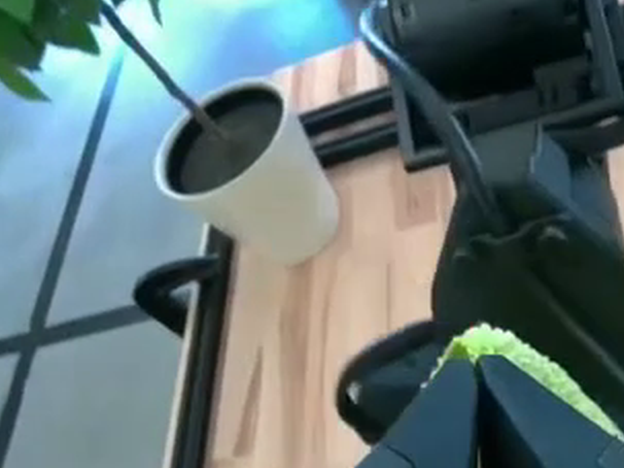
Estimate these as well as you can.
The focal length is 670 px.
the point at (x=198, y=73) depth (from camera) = 107.4 inches
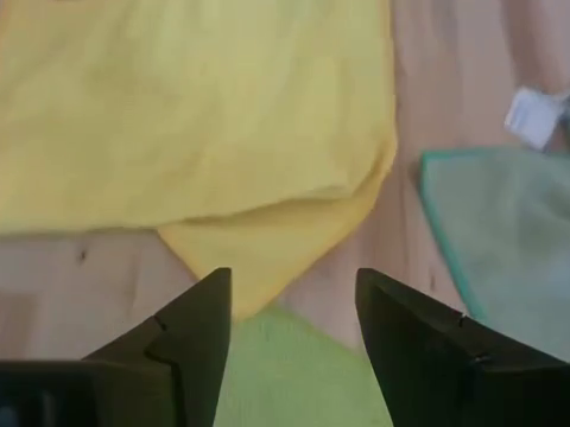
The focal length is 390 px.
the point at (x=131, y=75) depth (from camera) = 10.3 inches
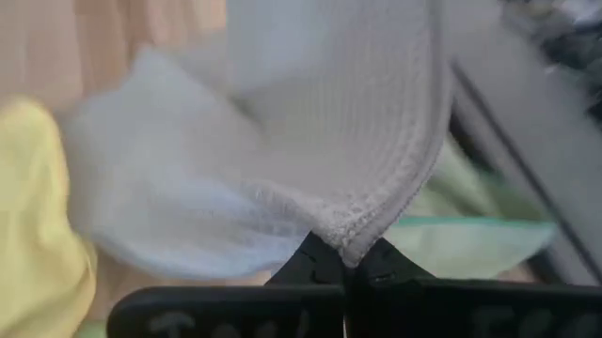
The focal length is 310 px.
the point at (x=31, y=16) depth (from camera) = 12.5 inches
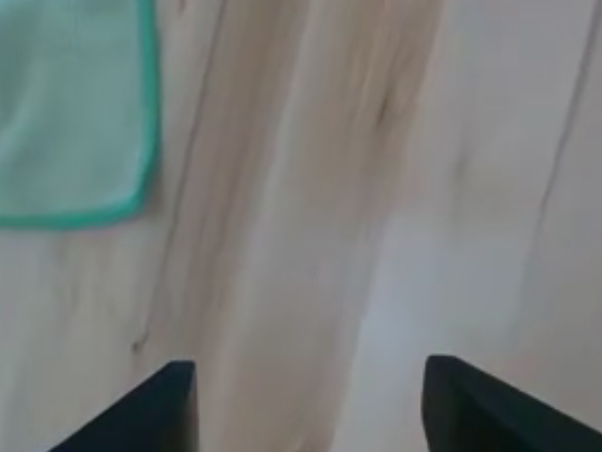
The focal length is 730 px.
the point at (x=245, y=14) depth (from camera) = 10.1 inches
